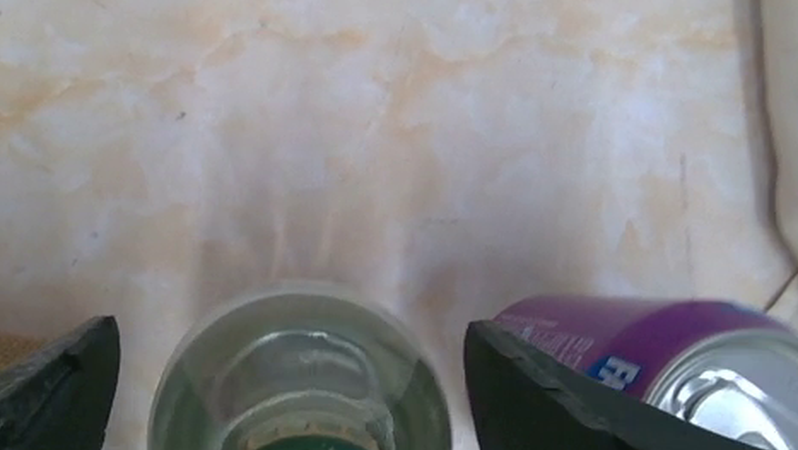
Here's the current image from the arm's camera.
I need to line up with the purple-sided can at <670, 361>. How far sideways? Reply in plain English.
It's 78 mm to the right.
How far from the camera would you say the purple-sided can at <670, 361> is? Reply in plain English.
137 mm, roughly.
